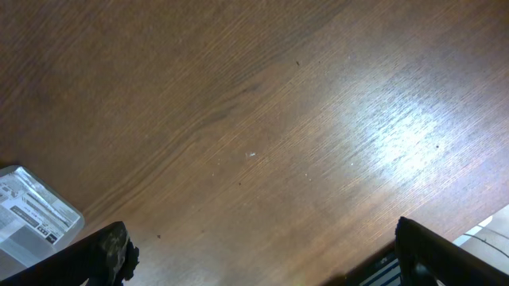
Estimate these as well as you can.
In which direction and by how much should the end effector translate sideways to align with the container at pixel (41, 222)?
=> 0.231 m to the left.
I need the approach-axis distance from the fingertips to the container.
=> 0.144 m.
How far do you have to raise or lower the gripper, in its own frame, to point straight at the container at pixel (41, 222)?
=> 0.124 m down.
